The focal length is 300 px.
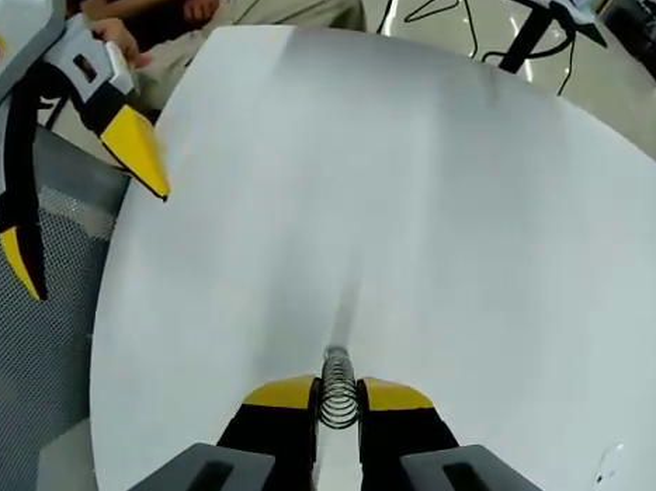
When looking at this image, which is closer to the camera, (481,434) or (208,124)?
(481,434)

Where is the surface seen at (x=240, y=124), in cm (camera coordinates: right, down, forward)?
(-8.0, -11.1, 24.9)

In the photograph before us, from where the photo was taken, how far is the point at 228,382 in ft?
0.65

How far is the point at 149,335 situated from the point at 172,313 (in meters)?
0.03

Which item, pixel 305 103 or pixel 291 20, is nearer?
pixel 305 103

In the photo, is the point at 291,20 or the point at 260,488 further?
the point at 291,20

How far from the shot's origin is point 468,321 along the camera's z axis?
20.9 centimetres

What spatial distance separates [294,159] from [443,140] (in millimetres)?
135

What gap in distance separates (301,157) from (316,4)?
61.6 cm

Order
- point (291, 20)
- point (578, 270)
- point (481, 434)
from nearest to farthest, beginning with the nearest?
point (481, 434) → point (578, 270) → point (291, 20)

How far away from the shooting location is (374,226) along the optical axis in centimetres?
22.6

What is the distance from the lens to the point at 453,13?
1.35 meters

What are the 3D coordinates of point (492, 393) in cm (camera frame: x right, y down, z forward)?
(13.4, 12.0, 19.4)

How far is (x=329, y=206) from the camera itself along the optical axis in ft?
0.75

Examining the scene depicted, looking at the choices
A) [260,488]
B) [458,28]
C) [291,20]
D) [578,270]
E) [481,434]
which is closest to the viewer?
[260,488]

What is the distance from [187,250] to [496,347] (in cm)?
26.2

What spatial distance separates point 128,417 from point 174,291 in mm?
129

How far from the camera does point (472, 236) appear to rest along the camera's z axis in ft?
0.74

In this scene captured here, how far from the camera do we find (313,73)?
265 millimetres

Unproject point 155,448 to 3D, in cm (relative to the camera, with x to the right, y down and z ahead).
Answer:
(-14.9, 17.3, 17.9)

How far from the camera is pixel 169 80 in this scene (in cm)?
45.7

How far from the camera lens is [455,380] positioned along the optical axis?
0.650ft

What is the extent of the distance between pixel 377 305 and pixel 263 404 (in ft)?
0.46
